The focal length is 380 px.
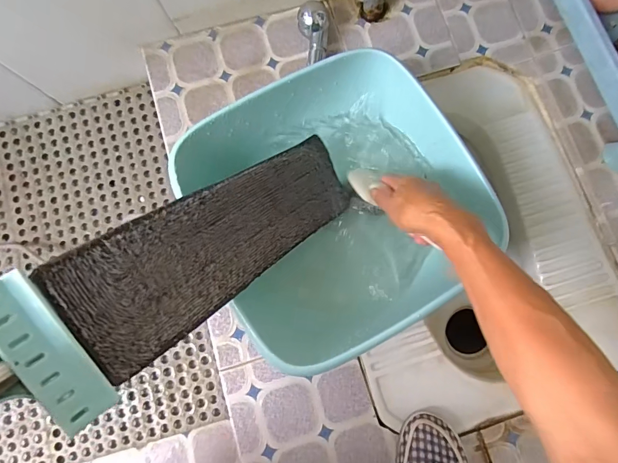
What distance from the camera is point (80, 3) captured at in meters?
0.614

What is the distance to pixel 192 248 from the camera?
1.201 ft

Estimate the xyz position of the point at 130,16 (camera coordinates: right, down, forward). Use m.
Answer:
(-0.284, -0.345, 0.637)

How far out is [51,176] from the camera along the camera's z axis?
2.251ft

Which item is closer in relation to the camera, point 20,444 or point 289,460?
point 289,460

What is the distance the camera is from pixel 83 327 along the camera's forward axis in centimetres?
30.3

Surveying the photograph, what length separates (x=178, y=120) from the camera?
586 mm

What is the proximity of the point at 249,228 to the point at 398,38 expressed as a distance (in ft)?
1.320

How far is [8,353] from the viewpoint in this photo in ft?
0.899

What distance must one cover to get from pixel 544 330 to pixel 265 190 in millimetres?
302

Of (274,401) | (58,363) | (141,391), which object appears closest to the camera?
(58,363)

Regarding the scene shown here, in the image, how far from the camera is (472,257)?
32.5cm

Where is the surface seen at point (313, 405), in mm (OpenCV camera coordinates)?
(8, 226, 498)

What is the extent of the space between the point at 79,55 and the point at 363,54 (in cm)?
49.5

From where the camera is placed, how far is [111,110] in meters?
0.694

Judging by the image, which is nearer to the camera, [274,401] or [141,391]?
[274,401]

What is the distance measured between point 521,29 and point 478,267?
0.469 metres

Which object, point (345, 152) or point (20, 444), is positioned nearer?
point (345, 152)

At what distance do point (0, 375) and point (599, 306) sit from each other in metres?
0.670

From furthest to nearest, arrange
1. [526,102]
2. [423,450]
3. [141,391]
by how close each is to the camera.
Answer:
[141,391], [526,102], [423,450]

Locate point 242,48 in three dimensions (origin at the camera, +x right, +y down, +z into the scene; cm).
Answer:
(-10.1, -28.4, 60.3)

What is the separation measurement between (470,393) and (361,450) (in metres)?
0.160

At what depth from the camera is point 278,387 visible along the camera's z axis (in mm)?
507
